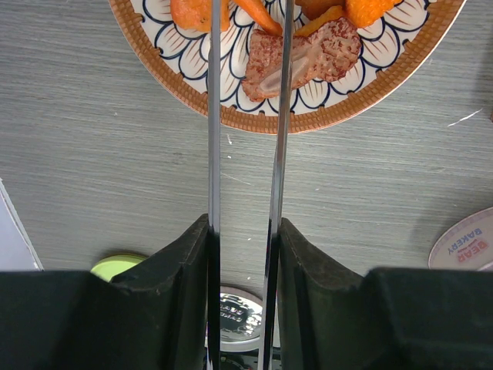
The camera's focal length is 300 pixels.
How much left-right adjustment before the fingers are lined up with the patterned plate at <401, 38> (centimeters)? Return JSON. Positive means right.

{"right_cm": 9.7}

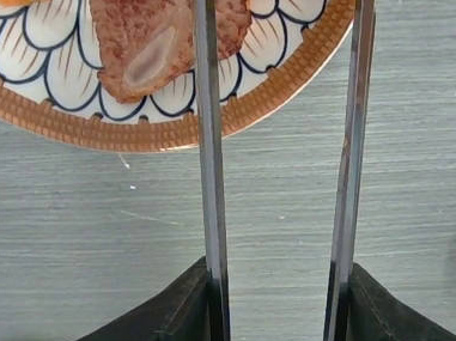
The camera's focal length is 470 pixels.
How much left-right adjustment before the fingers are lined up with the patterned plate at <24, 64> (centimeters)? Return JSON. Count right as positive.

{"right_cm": -11.1}

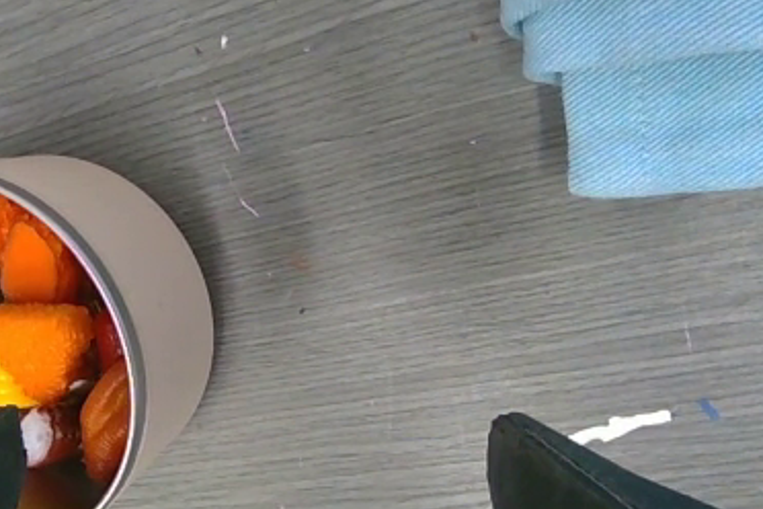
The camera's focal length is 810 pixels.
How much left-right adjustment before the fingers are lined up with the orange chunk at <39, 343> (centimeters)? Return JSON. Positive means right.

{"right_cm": -6.5}

